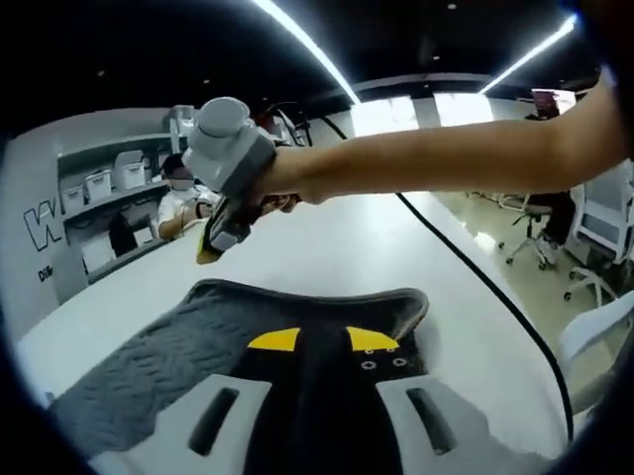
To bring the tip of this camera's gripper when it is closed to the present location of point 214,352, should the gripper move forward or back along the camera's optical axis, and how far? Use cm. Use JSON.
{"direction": "forward", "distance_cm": 2.3}

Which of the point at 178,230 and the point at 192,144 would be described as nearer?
the point at 192,144

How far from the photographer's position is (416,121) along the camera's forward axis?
13.154ft

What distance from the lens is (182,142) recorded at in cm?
201.4

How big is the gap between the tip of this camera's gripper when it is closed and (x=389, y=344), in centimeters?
5.1

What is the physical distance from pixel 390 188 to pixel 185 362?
23.0cm

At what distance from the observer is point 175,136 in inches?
69.43

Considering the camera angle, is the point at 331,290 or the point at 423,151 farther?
the point at 331,290

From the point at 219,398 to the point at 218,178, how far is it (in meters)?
0.154

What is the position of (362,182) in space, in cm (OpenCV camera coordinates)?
(3.1, -4.2, 15.3)

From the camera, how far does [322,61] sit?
2.194 metres

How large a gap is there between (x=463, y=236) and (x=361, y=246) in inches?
6.87

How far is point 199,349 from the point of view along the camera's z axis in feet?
0.497

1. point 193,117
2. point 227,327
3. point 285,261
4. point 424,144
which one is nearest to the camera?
point 424,144

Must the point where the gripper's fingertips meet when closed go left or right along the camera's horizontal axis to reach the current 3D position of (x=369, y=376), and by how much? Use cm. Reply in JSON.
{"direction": "right", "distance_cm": 2.1}

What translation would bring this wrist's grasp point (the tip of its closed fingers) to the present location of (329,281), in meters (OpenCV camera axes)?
(0.013, 0.002, 0.126)

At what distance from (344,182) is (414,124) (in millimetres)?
5172

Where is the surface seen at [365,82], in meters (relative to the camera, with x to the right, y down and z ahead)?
(0.950, -3.327, 3.548)

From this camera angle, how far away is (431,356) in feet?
0.371

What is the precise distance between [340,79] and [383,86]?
1607mm

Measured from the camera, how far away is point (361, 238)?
372mm

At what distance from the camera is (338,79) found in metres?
2.869

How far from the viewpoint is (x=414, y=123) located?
4.046m

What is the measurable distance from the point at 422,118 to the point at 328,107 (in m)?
2.303

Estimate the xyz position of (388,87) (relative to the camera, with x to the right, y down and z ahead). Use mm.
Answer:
(1584, -3493, 3797)

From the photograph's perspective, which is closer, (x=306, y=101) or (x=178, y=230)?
(x=178, y=230)

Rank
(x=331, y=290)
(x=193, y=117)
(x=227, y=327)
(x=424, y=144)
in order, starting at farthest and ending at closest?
(x=193, y=117), (x=331, y=290), (x=227, y=327), (x=424, y=144)
